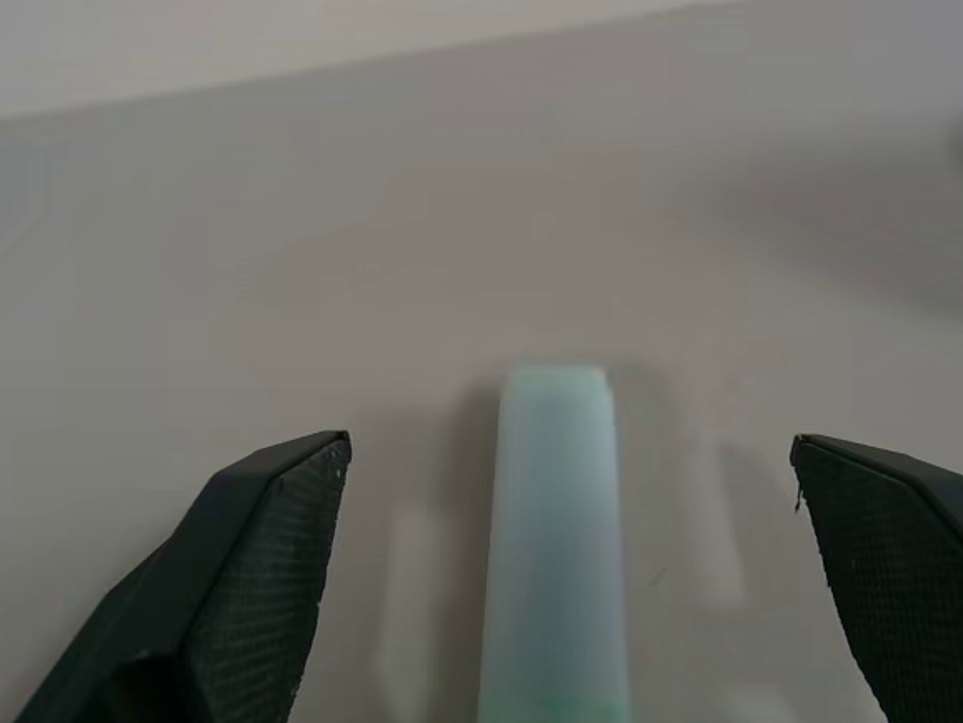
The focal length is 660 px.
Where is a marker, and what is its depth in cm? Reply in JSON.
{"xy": [553, 582], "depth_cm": 11.3}
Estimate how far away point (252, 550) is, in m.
0.07
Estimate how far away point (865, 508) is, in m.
0.08
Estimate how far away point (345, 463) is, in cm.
10.1
